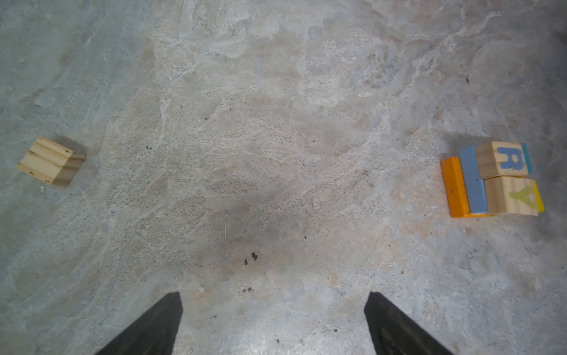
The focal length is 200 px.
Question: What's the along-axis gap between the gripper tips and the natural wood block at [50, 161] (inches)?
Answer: Approximately 3.8 in.

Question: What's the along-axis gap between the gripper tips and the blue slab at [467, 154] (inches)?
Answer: Approximately 5.0 in.

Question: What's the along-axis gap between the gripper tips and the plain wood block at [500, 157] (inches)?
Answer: Approximately 4.1 in.

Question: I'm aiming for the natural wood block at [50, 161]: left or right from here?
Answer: Left.

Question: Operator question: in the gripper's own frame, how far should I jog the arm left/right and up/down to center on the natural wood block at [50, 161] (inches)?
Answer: 7.1 in left, then 1.3 in up.

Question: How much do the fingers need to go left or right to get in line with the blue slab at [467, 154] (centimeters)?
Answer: 19.5 cm right.

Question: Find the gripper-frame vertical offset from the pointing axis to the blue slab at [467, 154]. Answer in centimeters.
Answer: 2.8 cm up.

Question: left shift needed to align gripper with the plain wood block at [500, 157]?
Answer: No.

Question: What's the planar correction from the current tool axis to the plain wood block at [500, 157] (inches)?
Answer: 7.9 in right, then 1.3 in up.

